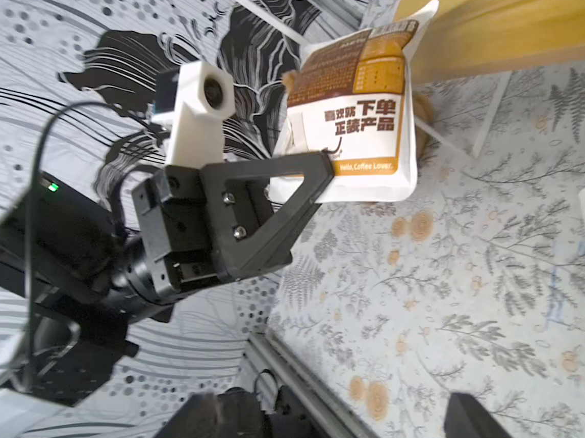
**Between the spot at (86,210) and the spot at (387,311), which is nearer the lens?**
The spot at (86,210)

**Estimate the camera's range to the spot at (319,274). Roughly is fine.**
0.60 metres

**Looking at this photo, what's the depth of the spot at (68,228)? Roughly is fine.**
0.23 metres

**Estimate, in the real 3D scene, the distance from the spot at (319,274) to the spot at (149,400). Roughly is fine.**
0.43 metres

**Depth difference? the spot at (304,358) vs. the spot at (167,115). Roughly is fine.**
0.32 metres

